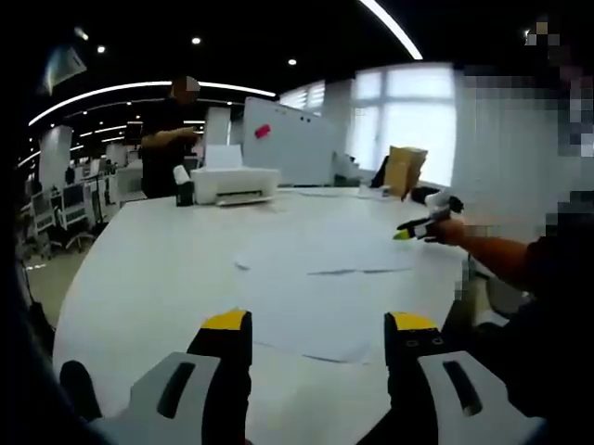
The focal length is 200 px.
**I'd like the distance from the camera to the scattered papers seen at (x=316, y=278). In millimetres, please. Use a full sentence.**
The scattered papers seen at (x=316, y=278) is at a depth of 343 mm.

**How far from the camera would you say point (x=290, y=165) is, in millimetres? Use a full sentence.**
Point (x=290, y=165) sits 1407 mm from the camera.

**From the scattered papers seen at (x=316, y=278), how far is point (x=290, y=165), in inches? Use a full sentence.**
The direct distance between the scattered papers seen at (x=316, y=278) and point (x=290, y=165) works out to 47.3 in.

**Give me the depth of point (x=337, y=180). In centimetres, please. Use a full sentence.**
Looking through the camera, point (x=337, y=180) is about 238.5 cm away.

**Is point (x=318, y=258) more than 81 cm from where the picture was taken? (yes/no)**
No.

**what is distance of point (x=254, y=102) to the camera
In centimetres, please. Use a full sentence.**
Along the camera's viewing axis, point (x=254, y=102) is 104.6 cm out.

